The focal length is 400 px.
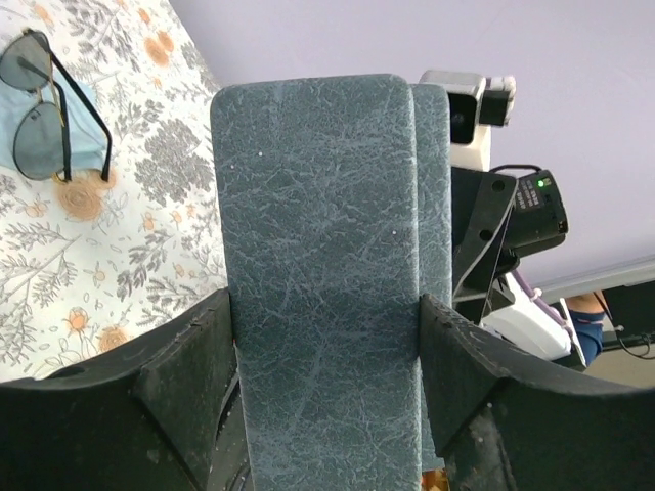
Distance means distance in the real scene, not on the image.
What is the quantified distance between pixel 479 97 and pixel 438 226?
0.133 meters

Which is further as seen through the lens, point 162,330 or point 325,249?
point 325,249

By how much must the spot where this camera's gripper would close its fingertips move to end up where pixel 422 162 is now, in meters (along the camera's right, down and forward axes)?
(0.038, -0.053, 0.006)

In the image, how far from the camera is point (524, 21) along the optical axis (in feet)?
1.911

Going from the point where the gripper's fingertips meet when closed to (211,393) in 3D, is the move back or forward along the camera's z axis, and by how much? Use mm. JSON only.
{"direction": "back", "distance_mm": 37}

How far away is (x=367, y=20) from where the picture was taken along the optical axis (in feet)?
2.027

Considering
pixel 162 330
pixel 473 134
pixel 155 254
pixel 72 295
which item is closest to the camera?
pixel 162 330

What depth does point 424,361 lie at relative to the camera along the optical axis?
12.7cm

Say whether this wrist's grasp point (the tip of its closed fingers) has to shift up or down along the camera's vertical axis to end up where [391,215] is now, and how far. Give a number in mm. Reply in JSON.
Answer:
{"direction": "up", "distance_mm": 31}

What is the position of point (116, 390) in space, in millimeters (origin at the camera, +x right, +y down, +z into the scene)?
(-34, 23, 64)

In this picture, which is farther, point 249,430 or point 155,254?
point 155,254

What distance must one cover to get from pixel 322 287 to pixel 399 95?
0.068m

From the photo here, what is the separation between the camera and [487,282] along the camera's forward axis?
0.257 meters

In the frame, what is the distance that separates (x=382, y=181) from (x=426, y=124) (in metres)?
0.041

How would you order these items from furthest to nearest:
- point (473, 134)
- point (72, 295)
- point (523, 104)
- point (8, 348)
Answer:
point (523, 104), point (72, 295), point (8, 348), point (473, 134)

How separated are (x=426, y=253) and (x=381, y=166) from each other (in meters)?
0.046

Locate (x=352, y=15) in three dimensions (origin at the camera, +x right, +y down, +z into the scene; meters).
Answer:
(0.037, -0.364, 0.617)

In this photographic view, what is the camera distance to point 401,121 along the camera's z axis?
128 millimetres

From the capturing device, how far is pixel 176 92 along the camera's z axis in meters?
0.560

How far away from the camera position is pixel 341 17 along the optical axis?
0.621m

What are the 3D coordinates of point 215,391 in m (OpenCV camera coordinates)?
(-0.033, 0.042, 0.116)

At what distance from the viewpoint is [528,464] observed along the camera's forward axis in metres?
0.064

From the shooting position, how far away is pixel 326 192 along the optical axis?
0.132m

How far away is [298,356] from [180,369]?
0.056m

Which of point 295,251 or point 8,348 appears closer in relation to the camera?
point 295,251

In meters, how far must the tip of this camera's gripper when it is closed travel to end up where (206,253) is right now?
0.396

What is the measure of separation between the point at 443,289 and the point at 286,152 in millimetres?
84
